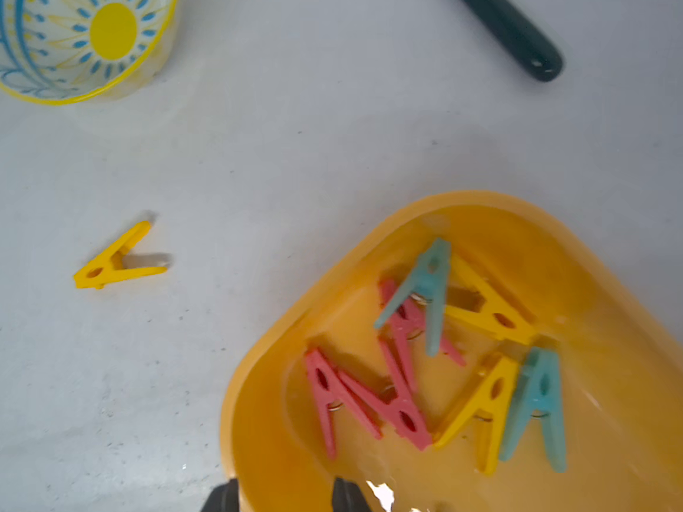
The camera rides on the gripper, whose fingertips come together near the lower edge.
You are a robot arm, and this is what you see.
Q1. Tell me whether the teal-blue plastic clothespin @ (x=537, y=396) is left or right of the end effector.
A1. Right

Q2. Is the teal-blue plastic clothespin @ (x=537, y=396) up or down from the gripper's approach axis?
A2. Down

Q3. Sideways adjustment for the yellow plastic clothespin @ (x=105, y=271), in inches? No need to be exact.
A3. Left 4 in

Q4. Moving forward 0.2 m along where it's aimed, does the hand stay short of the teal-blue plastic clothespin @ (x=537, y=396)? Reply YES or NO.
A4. NO

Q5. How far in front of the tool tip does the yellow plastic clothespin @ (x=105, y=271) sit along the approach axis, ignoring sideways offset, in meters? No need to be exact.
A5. 0.15 m

